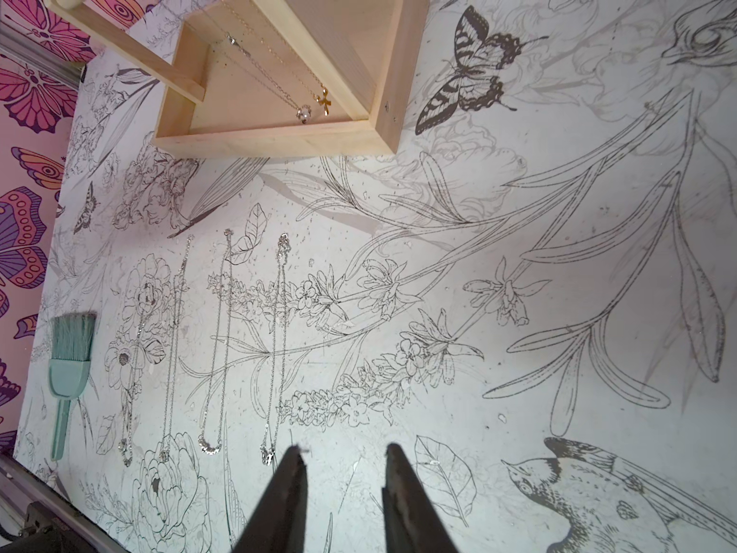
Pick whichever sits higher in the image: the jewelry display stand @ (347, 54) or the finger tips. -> the jewelry display stand @ (347, 54)
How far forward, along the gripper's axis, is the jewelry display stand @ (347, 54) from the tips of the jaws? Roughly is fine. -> 17 centimetres
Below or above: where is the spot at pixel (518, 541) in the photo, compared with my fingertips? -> below
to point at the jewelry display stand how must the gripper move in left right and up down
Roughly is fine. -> 0 centimetres right; 11 centimetres up
